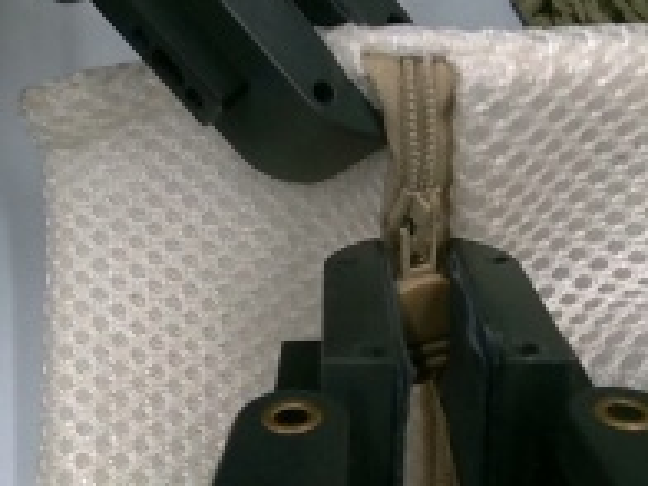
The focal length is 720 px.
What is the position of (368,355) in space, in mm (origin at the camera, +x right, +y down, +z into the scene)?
(5, 11, 73)

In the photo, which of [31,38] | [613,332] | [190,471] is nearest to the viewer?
[613,332]

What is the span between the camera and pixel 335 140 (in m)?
0.127

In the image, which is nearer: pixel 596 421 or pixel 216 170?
pixel 596 421

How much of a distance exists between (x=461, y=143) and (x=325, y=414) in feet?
0.150

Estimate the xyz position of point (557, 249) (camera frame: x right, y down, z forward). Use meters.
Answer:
(0.032, 0.001, 0.096)

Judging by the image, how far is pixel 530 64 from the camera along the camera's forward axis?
0.309ft

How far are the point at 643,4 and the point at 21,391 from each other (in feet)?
0.469

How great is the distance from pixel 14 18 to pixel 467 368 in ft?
0.523

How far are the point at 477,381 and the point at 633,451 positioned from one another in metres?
0.019

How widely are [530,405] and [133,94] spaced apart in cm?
10.2

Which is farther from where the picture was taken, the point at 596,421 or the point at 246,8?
the point at 246,8

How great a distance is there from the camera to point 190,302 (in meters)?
0.129

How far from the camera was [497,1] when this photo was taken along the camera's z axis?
197 mm

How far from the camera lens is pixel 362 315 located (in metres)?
0.080

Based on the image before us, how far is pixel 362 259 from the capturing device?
0.092 meters

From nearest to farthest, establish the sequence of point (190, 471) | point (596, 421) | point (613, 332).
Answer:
point (596, 421) < point (613, 332) < point (190, 471)

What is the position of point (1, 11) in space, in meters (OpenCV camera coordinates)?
(-0.082, -0.059, 0.187)

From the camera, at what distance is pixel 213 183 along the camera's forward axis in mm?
138

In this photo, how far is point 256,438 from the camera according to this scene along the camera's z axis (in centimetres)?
6.3

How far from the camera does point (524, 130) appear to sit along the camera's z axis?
95 millimetres

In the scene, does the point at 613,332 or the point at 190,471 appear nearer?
the point at 613,332
